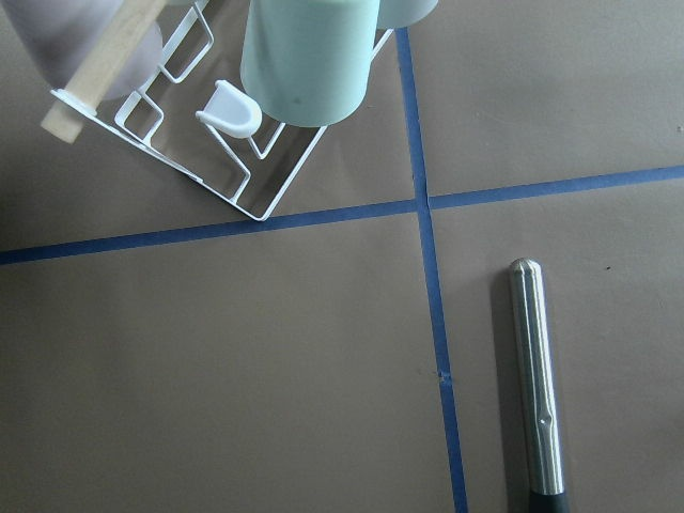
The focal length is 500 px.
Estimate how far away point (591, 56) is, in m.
0.378
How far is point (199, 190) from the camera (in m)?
0.372
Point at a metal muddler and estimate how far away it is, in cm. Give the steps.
Location: (545, 460)
Edge pixels: (522, 387), (553, 384)
Size in the image = √((553 − 522)² + (387 − 384)²) = 31 px
True size ≈ 2.2 cm
Depth = focal length × true size ÷ size in the image = 500 × 2.2 ÷ 31 = 35.5 cm
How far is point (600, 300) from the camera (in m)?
0.381
